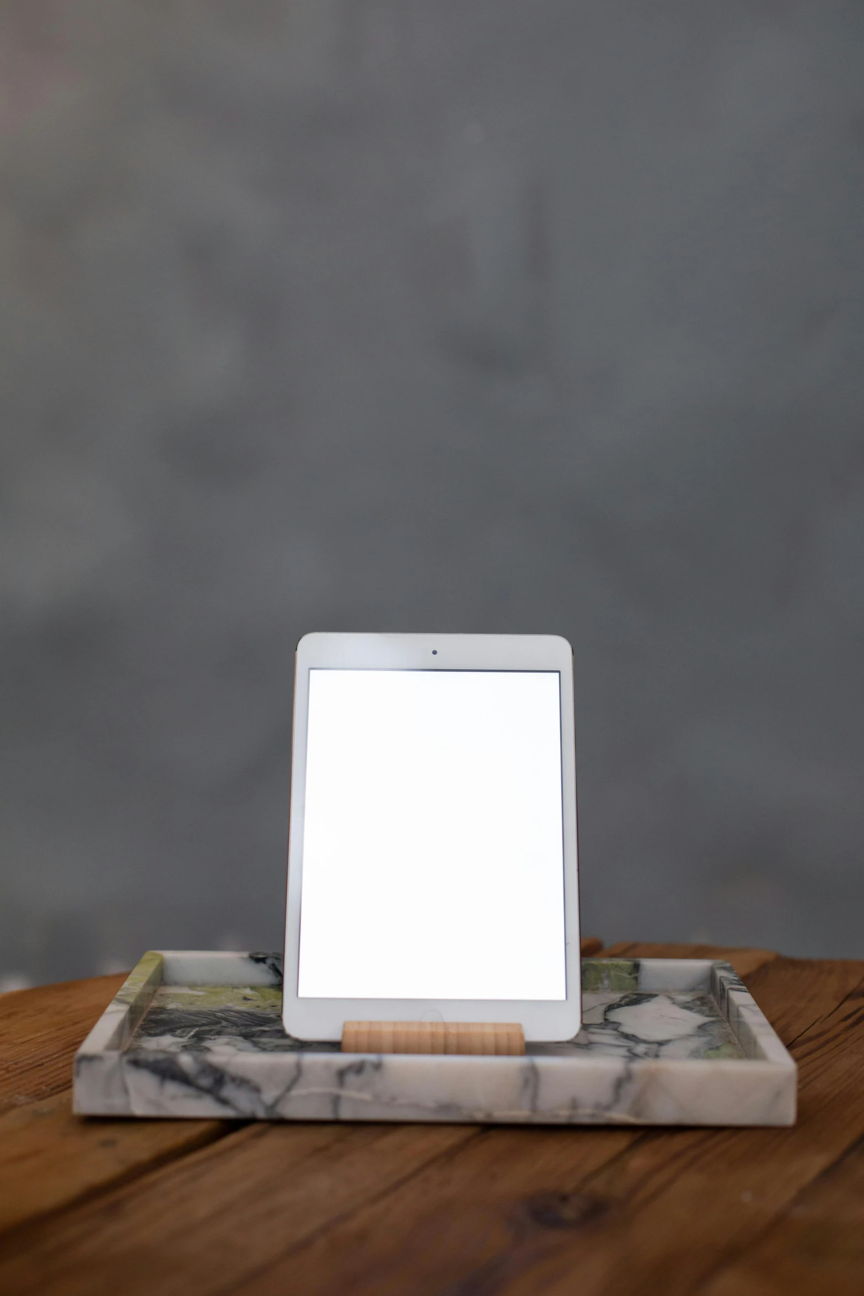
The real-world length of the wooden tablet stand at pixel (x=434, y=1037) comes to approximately 0.09 m.
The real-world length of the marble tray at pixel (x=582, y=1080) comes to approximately 0.32 m.
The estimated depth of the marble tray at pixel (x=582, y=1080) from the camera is 0.60 m.
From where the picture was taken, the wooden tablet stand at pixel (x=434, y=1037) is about 0.64 m away.
